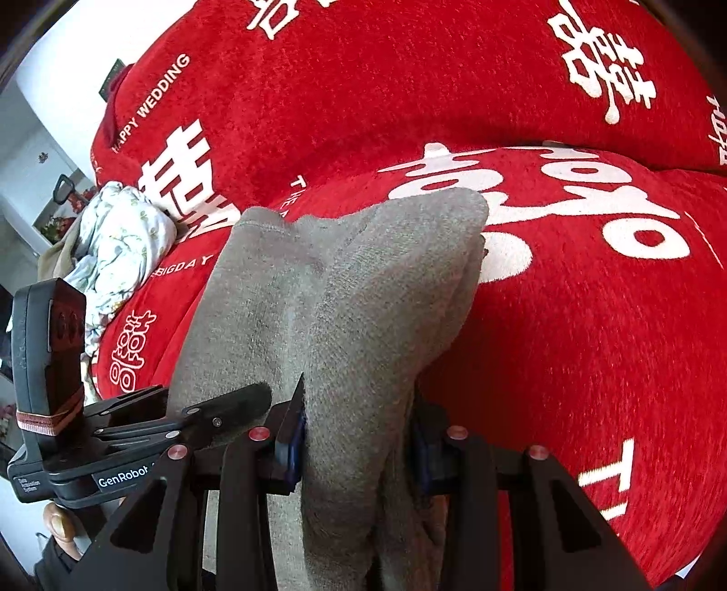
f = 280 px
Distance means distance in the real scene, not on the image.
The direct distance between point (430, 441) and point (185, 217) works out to 76.3 centimetres.
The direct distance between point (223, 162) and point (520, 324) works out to 57.1 centimetres.
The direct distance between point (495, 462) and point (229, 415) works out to 12.5 centimetres.
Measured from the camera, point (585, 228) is 17.7 centimetres away.
